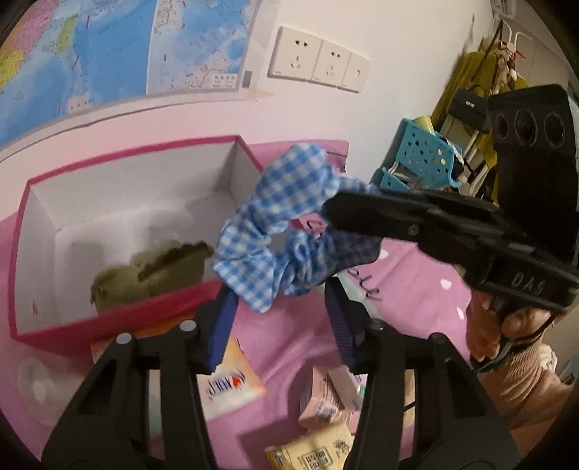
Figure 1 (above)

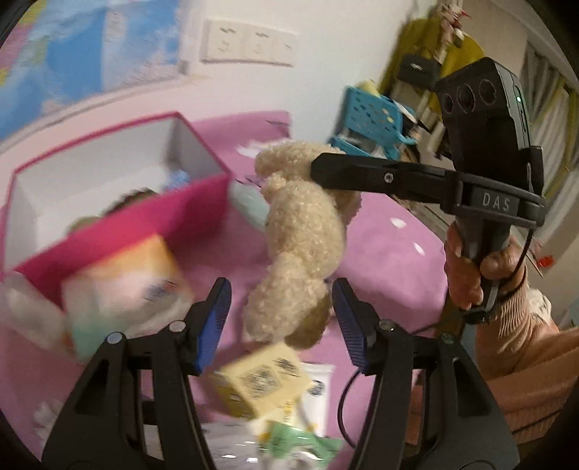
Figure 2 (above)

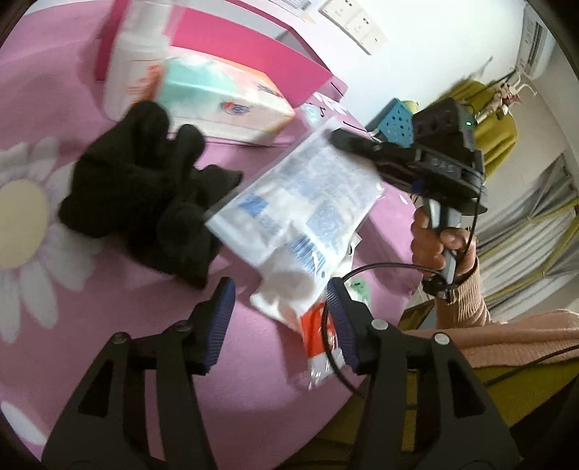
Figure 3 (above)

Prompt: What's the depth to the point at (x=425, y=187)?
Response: 16.9cm

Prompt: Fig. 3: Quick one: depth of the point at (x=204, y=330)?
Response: 7.2cm

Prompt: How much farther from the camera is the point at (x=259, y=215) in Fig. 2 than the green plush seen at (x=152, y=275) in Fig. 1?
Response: 15.5cm

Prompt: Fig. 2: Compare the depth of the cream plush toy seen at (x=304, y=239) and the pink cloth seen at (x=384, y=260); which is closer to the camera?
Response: the cream plush toy

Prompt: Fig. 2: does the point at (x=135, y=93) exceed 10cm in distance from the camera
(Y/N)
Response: Y

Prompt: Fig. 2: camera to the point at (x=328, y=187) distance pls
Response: 10.7cm

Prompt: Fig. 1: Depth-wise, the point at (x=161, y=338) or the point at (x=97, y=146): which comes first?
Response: the point at (x=161, y=338)

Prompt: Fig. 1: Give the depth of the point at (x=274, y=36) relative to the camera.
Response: 23.1cm

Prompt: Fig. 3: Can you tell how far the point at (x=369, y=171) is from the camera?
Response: 17.7cm

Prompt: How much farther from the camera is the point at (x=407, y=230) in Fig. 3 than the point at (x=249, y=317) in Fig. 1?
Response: 15.9cm

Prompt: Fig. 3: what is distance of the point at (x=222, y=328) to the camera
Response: 8.2cm

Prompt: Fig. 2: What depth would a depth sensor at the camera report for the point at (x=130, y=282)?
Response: 15.3cm

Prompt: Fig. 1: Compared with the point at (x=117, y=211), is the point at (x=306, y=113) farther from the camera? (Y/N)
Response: Y

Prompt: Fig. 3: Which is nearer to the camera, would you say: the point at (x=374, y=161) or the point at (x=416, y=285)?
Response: the point at (x=374, y=161)

